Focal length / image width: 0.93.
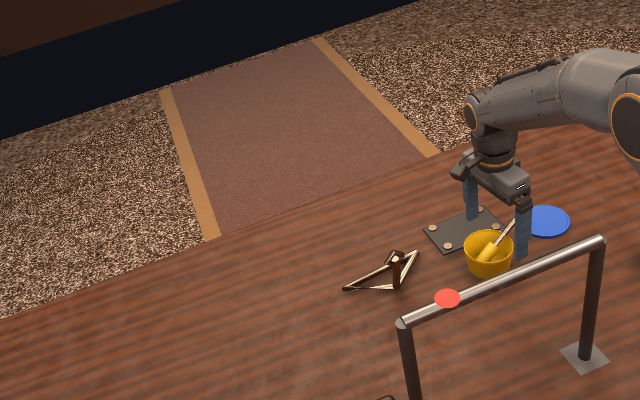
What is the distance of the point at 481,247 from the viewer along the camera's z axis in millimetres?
1284

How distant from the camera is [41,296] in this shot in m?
2.673

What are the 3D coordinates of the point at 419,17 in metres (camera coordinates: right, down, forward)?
(0.706, -1.296, 4.240)

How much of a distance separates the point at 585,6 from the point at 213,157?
8.486 feet

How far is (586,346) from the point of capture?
1.018 metres

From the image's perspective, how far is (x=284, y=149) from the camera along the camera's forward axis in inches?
125.87

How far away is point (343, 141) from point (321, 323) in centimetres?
200.6

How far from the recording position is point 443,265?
128.3 cm

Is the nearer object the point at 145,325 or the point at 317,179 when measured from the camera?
the point at 145,325

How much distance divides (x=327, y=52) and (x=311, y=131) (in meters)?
0.973

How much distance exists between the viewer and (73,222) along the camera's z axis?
308.0 centimetres

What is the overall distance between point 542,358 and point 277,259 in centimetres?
61.6

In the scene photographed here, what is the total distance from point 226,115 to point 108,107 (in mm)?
997

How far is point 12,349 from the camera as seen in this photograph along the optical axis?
1.338 m

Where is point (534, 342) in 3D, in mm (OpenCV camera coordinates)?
(392, 260, 1091)

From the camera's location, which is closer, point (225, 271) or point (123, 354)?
point (123, 354)

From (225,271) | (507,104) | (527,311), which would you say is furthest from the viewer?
(225,271)

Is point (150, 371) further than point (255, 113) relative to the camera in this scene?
No

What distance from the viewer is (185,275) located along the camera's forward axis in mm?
1418

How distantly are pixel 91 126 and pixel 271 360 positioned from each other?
3.167 metres

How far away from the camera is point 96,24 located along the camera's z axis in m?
5.465

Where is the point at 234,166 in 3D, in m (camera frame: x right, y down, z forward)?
(-0.453, -0.177, 3.163)

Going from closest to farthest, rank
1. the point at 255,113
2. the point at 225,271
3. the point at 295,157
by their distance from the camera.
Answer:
the point at 225,271 → the point at 295,157 → the point at 255,113
